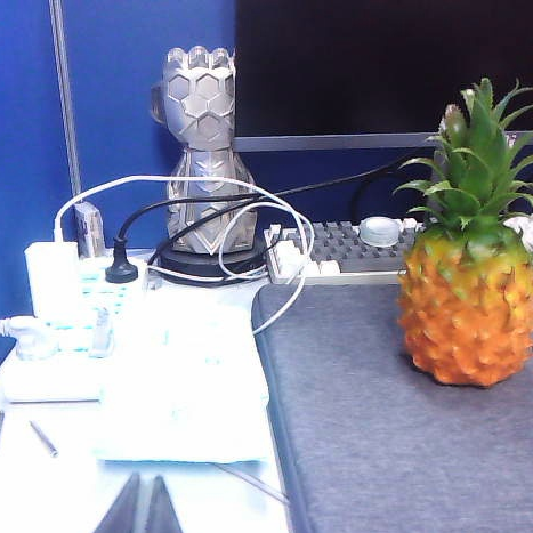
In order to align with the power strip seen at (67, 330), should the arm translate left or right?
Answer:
Left.
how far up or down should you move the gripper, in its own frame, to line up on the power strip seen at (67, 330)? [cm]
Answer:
Down by 19.2 centimetres.
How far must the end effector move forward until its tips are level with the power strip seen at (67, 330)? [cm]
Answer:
Roughly 32.1 centimetres.
